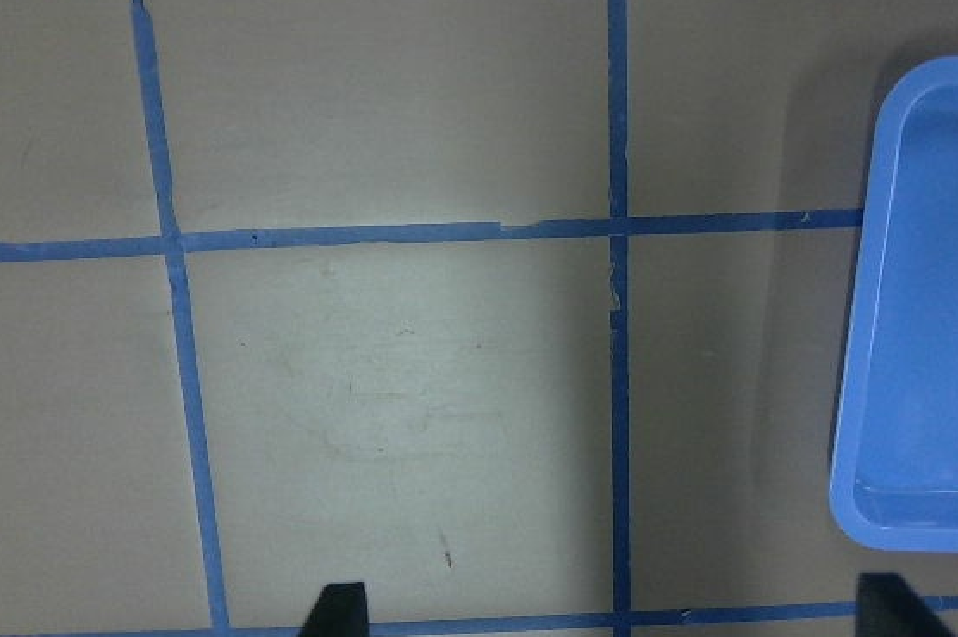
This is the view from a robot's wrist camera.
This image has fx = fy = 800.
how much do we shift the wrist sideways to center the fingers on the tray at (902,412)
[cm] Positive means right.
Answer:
19.1
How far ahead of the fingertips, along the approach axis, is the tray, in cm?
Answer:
29.9
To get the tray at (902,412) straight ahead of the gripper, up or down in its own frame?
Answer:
down
